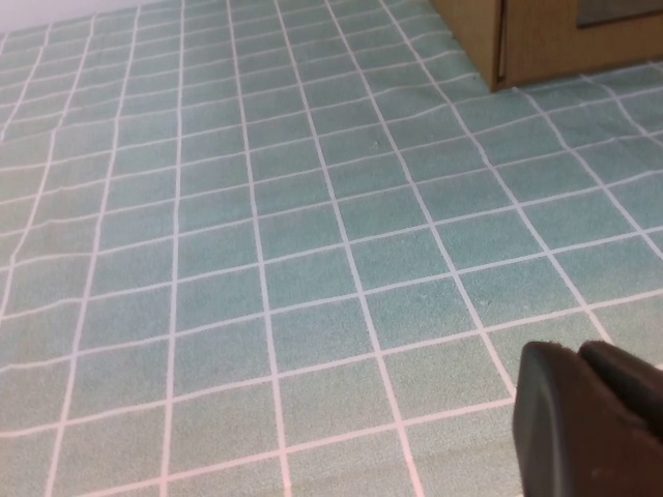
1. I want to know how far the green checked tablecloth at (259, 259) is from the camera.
34.4 centimeters or so.
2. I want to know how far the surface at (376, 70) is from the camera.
49.0 centimeters or so.
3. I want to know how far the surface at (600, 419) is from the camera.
8.7 centimeters or so.
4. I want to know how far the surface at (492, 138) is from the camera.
39.6 centimeters or so.
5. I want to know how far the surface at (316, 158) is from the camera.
41.0 centimeters or so.
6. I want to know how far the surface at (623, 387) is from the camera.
9.7 centimeters or so.
